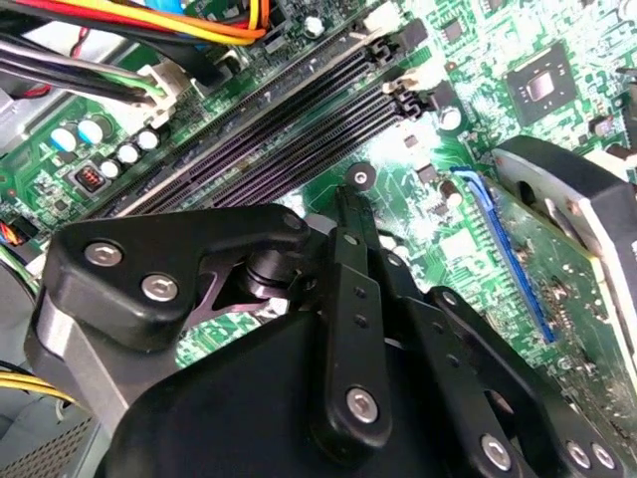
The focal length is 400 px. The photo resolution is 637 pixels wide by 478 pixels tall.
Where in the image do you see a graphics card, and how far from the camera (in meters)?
[557,249], 0.109 meters

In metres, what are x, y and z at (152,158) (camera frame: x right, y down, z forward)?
(-0.060, -0.028, 0.143)

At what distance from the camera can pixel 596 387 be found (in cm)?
16.0

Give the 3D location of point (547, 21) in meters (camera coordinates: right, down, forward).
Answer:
(0.077, -0.072, 0.131)

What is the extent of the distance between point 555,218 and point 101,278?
0.370 feet

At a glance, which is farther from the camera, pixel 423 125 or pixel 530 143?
pixel 423 125

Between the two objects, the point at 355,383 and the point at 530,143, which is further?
the point at 530,143

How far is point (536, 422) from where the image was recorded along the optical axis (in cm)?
8.6

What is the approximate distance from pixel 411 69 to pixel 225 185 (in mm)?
77

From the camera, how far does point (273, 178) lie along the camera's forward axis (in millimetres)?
148

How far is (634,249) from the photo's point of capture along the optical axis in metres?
0.093

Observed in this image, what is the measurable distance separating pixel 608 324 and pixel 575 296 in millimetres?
14

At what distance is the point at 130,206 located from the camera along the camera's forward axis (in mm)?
130

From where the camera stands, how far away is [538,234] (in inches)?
4.59

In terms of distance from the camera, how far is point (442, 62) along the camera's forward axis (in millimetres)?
135

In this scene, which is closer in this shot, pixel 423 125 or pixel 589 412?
pixel 423 125

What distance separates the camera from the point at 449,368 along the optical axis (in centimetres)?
8.1

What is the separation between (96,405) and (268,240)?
0.170 ft
